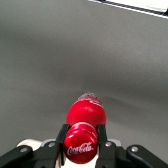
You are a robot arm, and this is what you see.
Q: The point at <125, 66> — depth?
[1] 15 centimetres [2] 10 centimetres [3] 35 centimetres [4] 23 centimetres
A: [3] 35 centimetres
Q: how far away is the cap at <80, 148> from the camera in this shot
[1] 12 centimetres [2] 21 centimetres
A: [1] 12 centimetres
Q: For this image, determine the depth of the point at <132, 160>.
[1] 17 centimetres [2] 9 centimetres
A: [2] 9 centimetres
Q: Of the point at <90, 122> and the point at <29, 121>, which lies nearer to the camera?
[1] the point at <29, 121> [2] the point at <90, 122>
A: [2] the point at <90, 122>
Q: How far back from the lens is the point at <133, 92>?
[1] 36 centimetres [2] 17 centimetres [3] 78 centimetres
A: [1] 36 centimetres
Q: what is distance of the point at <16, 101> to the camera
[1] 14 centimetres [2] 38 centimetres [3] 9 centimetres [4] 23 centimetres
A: [2] 38 centimetres
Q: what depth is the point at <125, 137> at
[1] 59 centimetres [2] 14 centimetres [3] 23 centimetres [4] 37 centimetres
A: [4] 37 centimetres
